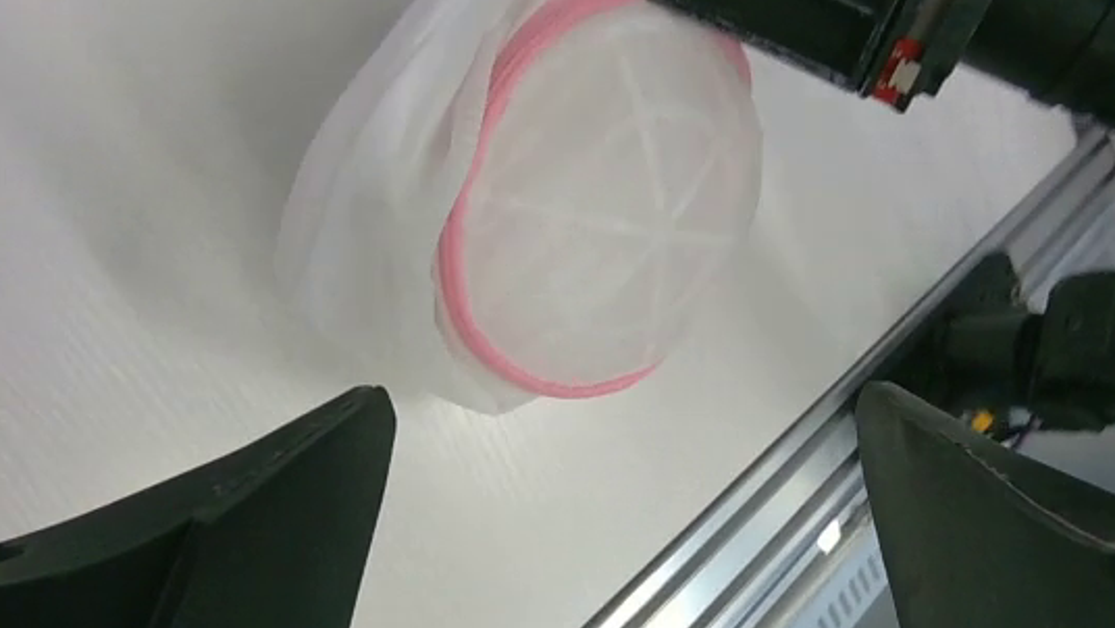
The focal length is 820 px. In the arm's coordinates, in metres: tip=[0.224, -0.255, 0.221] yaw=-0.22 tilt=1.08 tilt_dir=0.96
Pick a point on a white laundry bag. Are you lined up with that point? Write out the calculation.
White laundry bag: at (525, 194)
Going straight down, the gripper lands at: (323, 385)
Offset right in the picture: about 0.035 m
Offset up in the picture: about 0.062 m
Picture right, in the arm's axes = (cos(yaw), sin(yaw)) = (cos(-0.22), sin(-0.22)) = (0.976, -0.218)
Picture up, in the arm's axes = (-sin(yaw), cos(yaw)) = (0.218, 0.976)
Move = offset right * picture right + offset up * picture up = 0.035 * (0.976, -0.218) + 0.062 * (0.218, 0.976) = (0.048, 0.053) m
Target = tip + move = (0.224, -0.255) + (0.048, 0.053) = (0.272, -0.202) m
Length of the move = sqrt(0.048^2 + 0.053^2) = 0.072 m
Lined up (within 0.02 m)? 0.072 >= 0.02, so no
